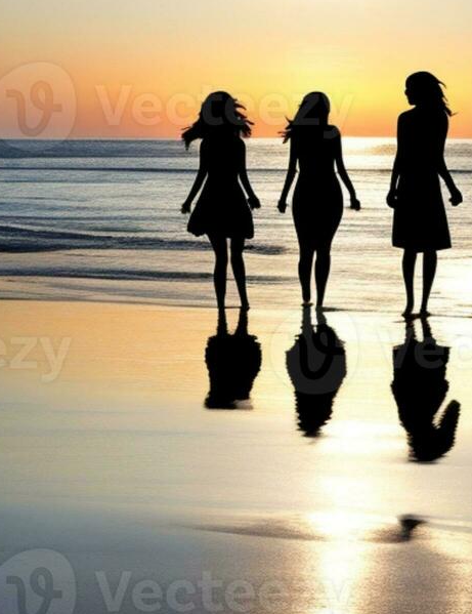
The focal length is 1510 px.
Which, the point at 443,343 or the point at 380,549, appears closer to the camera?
the point at 380,549

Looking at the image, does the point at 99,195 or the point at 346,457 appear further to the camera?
the point at 99,195

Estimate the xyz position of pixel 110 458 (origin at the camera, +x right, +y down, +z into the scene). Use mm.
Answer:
(-588, 708, 7070)

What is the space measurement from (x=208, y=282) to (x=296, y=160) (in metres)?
3.98

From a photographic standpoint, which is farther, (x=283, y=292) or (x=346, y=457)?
(x=283, y=292)

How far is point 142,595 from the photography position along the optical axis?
4.86 m

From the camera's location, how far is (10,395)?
8.99 m

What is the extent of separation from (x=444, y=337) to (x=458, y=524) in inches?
243

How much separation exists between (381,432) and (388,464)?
887 mm

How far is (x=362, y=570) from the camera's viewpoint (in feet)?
16.8

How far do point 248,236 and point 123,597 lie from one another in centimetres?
857

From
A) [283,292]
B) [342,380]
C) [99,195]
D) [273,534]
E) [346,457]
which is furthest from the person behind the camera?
[99,195]

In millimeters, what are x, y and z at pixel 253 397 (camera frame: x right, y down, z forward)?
(104, 537, 9018)

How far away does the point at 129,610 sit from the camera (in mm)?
4712

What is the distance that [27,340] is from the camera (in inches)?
454

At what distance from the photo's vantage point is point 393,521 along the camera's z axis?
5.86 meters

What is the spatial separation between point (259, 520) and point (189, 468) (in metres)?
1.02

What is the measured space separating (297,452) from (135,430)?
3.16 ft

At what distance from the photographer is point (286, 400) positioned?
351 inches

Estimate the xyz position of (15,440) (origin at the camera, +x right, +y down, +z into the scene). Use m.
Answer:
(-1.10, 0.66, 7.56)

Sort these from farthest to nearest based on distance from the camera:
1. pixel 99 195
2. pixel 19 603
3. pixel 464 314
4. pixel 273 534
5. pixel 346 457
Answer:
pixel 99 195, pixel 464 314, pixel 346 457, pixel 273 534, pixel 19 603

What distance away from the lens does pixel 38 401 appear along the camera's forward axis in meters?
8.76

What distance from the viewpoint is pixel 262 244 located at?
24.8 m
